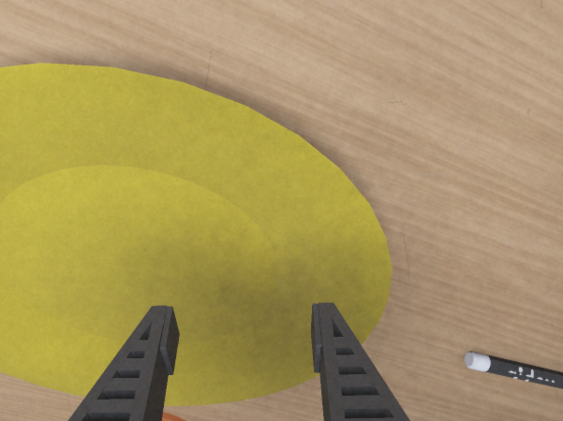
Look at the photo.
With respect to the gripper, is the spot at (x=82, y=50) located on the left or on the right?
Left

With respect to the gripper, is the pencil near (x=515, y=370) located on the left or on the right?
Right

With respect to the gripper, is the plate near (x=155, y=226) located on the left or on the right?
Left

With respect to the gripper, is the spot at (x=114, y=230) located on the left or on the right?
Left

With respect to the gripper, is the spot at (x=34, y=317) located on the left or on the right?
Left

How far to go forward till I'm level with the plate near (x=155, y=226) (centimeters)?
6.0 cm

